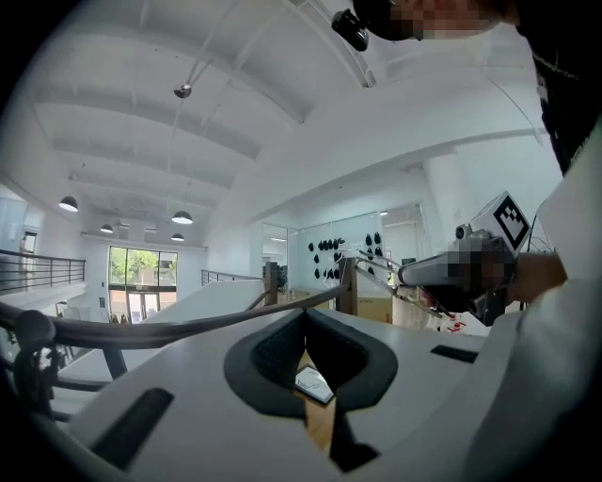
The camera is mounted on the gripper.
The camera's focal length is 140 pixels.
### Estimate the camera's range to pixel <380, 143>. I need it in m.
1.17 m.

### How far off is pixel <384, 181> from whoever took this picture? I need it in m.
2.91 m.

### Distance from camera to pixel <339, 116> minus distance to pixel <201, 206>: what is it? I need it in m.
-2.91 m.

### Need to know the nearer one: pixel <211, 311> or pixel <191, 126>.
Pixel <211, 311>.

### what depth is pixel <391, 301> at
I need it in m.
2.21 m.

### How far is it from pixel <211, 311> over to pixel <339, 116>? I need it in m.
3.09 m.

